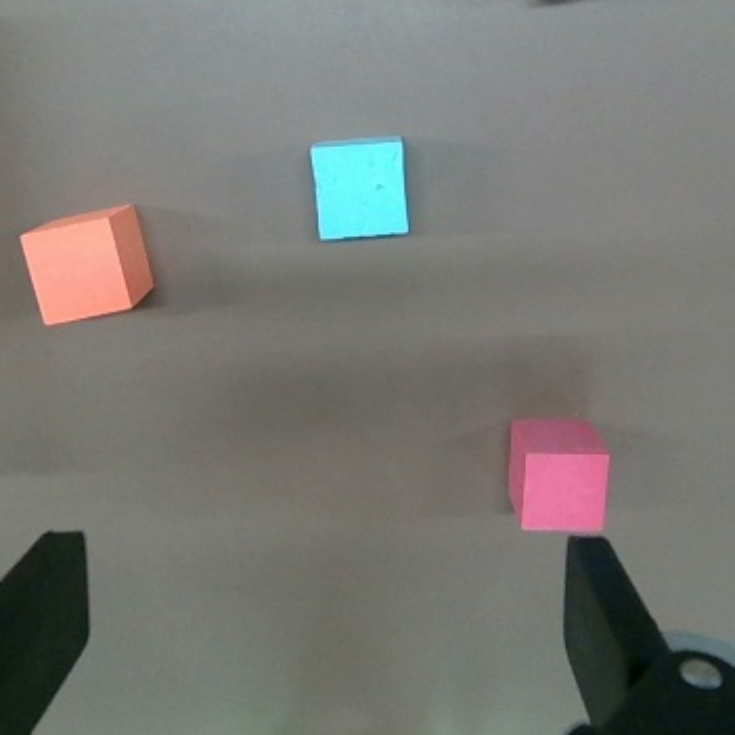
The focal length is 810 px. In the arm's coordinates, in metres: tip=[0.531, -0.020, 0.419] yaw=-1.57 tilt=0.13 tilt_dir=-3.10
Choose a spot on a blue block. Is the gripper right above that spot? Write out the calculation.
Blue block: at (359, 174)
Going straight down, the gripper lands at: (362, 219)
Gap right in the picture ≈ -0.001 m
Gap up in the picture ≈ 0.029 m
Picture right, in the arm's axes = (cos(yaw), sin(yaw)) = (cos(-1.57), sin(-1.57)) = (0.001, -1.000)
Picture up, in the arm's axes = (-sin(yaw), cos(yaw)) = (1.000, 0.001)
Move = gap right * picture right + gap up * picture up = -0.001 * (0.001, -1.000) + 0.029 * (1.000, 0.001) = (0.029, 0.001) m
Target = tip + move = (0.531, -0.020) + (0.029, 0.001) = (0.560, -0.019) m
Length of the move = sqrt(0.029^2 + 0.001^2) = 0.029 m
Lined up (within 0.02 m)? 0.029 >= 0.02, so no
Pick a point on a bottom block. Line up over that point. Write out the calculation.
Bottom block: at (558, 457)
Going straight down, the gripper lands at: (362, 219)
Gap right in the picture ≈ 0.131 m
Gap up in the picture ≈ -0.168 m
Picture right, in the arm's axes = (cos(yaw), sin(yaw)) = (cos(-1.57), sin(-1.57)) = (0.001, -1.000)
Picture up, in the arm's axes = (-sin(yaw), cos(yaw)) = (1.000, 0.001)
Move = gap right * picture right + gap up * picture up = 0.131 * (0.001, -1.000) + (-0.168) * (1.000, 0.001) = (-0.168, -0.131) m
Target = tip + move = (0.531, -0.020) + (-0.168, -0.131) = (0.363, -0.151) m
Length of the move = sqrt((-0.168)^2 + (-0.131)^2) = 0.213 m
Lined up already (within 0.02 m)? 0.213 >= 0.02, so no
